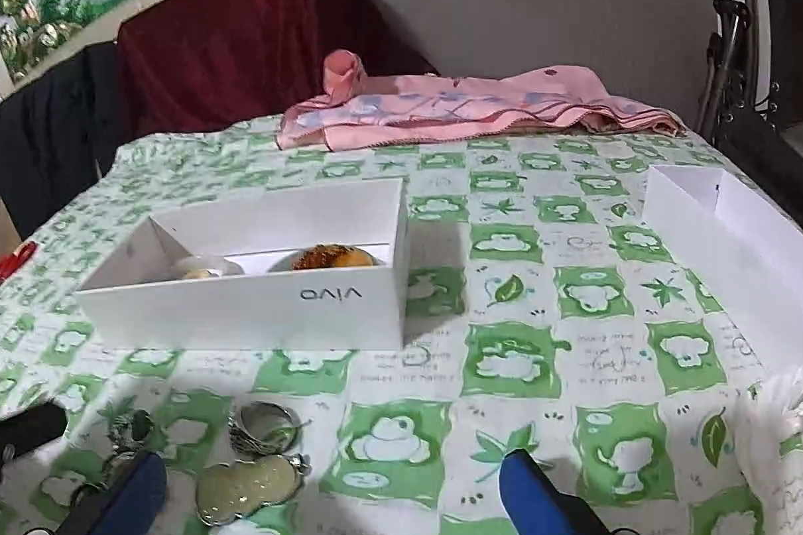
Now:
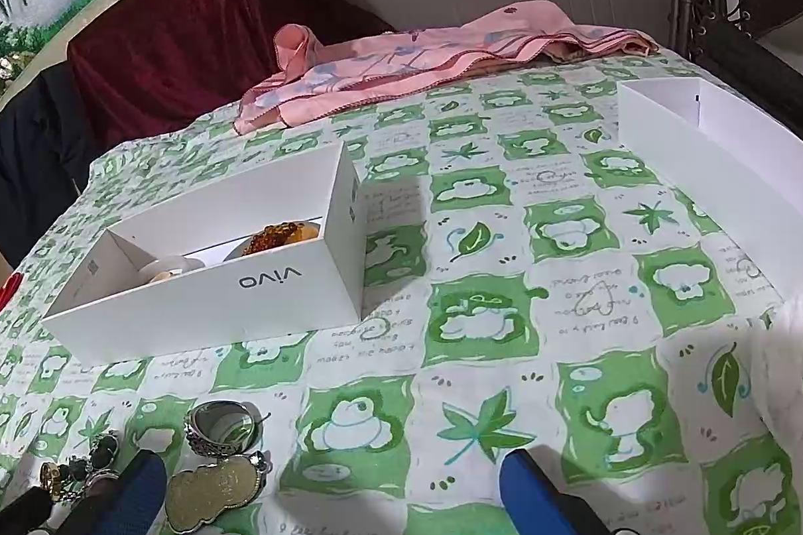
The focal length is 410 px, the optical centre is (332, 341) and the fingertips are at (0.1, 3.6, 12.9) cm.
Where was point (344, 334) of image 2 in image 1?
[387, 357]
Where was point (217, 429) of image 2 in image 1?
[257, 428]
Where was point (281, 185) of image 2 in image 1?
[335, 209]
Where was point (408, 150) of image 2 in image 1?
[449, 196]
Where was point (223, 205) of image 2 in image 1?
[272, 217]
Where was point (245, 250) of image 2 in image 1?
[295, 264]
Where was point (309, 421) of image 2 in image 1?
[351, 432]
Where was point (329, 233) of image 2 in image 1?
[395, 263]
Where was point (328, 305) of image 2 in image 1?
[374, 329]
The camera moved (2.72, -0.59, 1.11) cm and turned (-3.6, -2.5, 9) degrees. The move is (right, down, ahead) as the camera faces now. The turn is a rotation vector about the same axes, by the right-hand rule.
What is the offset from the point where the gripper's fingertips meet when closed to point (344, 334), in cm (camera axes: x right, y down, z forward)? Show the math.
In image 1: (387, 357)
Lens distortion: small
Corrected for the turn = (387, 357) rotated by (3.6, 2.5, -9) degrees = (405, 321)
Shift in x = 405 - 344 = 61 px
Pixels from centre = 405 - 332 = 73 px
Depth = (focal length · move right - pixels from centre · move ahead) / shift = (410 · 2.72 - 73 · 1.11) / 61 = (1115.2 - 81.03) / 61 = 1034.17 / 61 = 17.0 cm
Right of the camera = (x - centre x) · depth / focal length = (344 - 332) · 17.0 / 410 = 0.5 cm
Down from the camera = (y - centre y) · depth / focal length = (334 - 341) · 17.0 / 410 = -0.3 cm
From the fingertips = (right, down, depth) - fingertips = (0.5, -0.3, 17.0) - (0.1, 3.6, 12.9) = (0.4, -3.9, 4.1) cm
Would the fingertips close on that exact spot? no
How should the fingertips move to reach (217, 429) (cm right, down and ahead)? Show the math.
In image 1: (257, 428)
Lens distortion: small
Corrected for the turn = (257, 428) rotated by (3.6, 2.5, -9) degrees = (288, 410)
Shift in x = 288 - 217 = 71 px
Pixels from centre = 288 - 332 = -44 px
Depth = (focal length · move right - pixels from centre · move ahead) / shift = (410 · 2.72 - (-44) · 1.11) / 71 = (1115.2 - (-48.84)) / 71 = 1164.04 / 71 = 16.4 cm
Right of the camera ≈ -4.8 cm
Down from the camera ≈ 3.7 cm
From the fingertips = (right, down, depth) - fingertips = (-4.8, 3.7, 16.4) - (0.1, 3.6, 12.9) = (-4.9, 0.1, 3.5) cm
Would the fingertips close on that exact spot? no
